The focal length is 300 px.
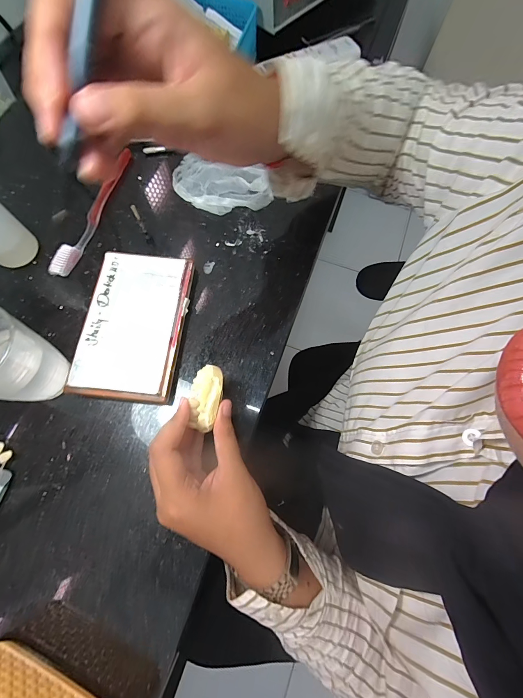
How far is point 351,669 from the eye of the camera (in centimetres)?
24.8

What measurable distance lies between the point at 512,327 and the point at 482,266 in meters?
0.044

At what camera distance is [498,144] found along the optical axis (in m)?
0.203

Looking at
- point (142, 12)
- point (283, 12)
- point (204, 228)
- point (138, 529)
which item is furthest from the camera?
point (283, 12)

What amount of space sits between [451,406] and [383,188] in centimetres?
24.2

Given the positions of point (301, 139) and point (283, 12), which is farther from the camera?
point (283, 12)

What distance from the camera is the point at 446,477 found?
207 mm

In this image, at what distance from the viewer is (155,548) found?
0.254 m

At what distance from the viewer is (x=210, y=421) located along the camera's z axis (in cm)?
23.9

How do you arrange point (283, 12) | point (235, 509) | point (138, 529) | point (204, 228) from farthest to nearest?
1. point (283, 12)
2. point (204, 228)
3. point (138, 529)
4. point (235, 509)

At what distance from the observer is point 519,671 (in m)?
0.131

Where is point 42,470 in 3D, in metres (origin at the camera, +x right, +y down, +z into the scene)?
(-0.196, 0.108, 0.272)

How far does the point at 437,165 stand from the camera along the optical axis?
24.4 centimetres

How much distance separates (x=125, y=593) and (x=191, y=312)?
251 millimetres

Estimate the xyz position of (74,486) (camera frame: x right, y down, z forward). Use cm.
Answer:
(-16.5, 12.2, 26.9)

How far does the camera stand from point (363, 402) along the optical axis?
0.282m

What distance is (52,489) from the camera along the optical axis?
0.267 m

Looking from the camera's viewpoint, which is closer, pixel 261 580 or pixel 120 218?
pixel 261 580

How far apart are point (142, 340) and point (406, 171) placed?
29.4 cm

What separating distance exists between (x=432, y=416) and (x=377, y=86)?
0.249 metres

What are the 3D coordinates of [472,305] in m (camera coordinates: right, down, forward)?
(0.145, -0.030, 0.209)

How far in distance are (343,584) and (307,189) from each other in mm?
356

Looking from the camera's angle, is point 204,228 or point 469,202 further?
point 204,228
